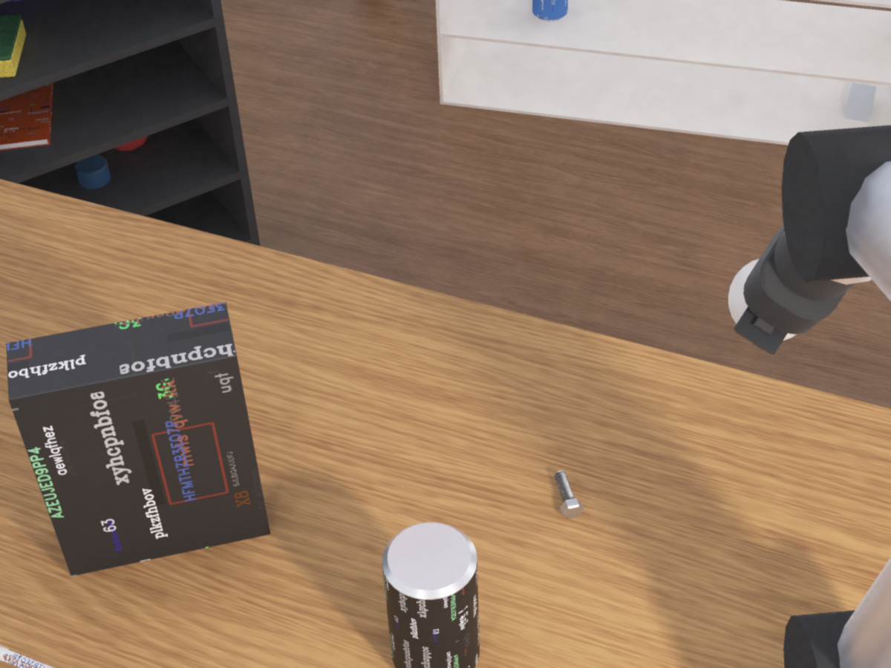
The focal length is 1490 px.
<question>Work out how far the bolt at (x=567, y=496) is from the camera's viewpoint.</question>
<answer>Approximately 120.2 centimetres.</answer>
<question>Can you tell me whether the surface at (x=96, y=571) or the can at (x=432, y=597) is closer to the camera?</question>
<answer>The can at (x=432, y=597).</answer>
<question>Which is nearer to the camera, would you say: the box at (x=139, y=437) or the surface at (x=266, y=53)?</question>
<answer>The box at (x=139, y=437).</answer>
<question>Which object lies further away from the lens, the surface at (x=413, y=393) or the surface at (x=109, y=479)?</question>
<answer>The surface at (x=413, y=393).</answer>
